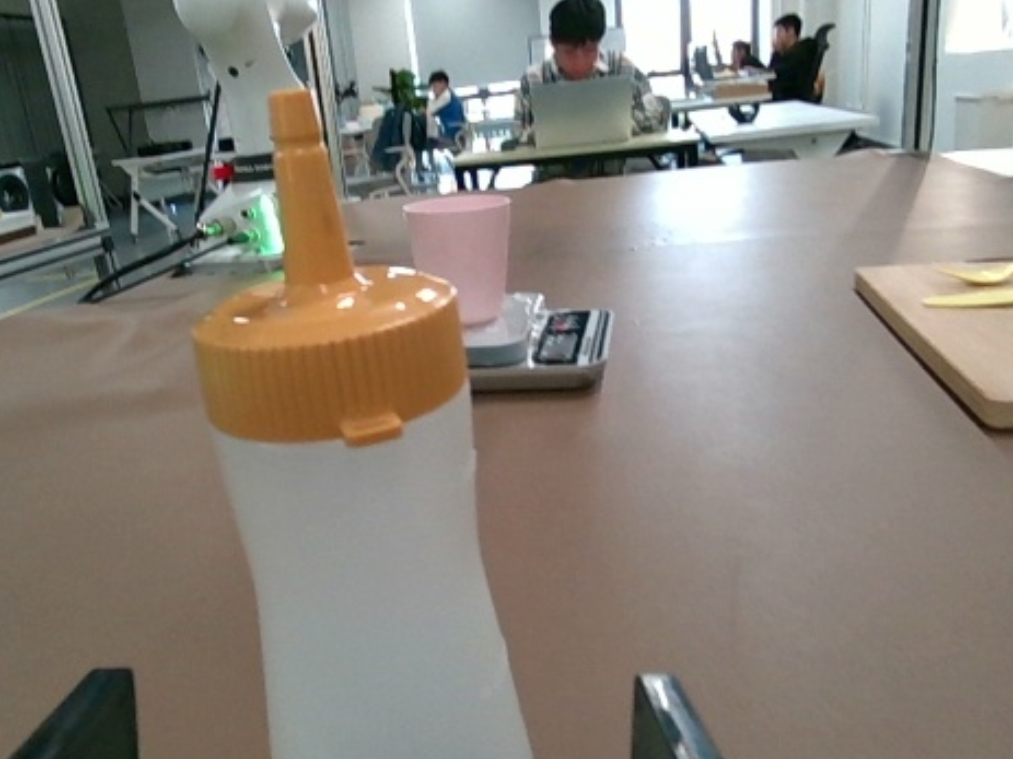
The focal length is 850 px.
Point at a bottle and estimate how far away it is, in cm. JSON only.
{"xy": [366, 596], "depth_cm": 14.7}
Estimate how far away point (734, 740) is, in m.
0.25
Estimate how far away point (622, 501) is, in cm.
40.7
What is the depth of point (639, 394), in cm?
54.5
